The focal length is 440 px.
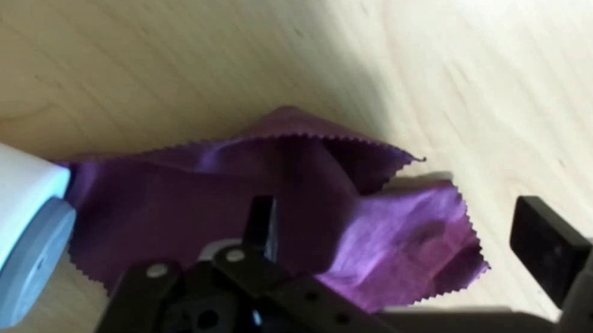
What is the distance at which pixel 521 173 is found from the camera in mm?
192

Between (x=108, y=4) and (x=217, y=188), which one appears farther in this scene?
(x=217, y=188)

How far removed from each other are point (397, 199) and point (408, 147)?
0.022 meters

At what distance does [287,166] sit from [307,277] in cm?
8.4

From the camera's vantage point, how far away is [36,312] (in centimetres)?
20.4

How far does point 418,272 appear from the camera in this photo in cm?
20.8

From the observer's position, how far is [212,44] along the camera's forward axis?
0.537 feet

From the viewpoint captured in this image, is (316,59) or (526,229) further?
(316,59)

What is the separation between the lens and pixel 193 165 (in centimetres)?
17.4

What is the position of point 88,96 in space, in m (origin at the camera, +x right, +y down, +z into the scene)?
(-0.078, -0.026, 0.168)

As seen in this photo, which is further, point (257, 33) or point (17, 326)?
point (17, 326)

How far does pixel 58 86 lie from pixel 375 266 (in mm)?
150

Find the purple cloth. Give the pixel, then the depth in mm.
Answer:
[168,204], 177 mm

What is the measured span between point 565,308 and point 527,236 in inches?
2.58

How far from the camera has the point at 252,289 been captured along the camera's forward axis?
0.100 metres

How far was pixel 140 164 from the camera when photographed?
17.2 centimetres

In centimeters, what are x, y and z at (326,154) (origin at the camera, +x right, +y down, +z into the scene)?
(1.2, -0.5, 17.5)

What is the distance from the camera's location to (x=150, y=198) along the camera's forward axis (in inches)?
6.94
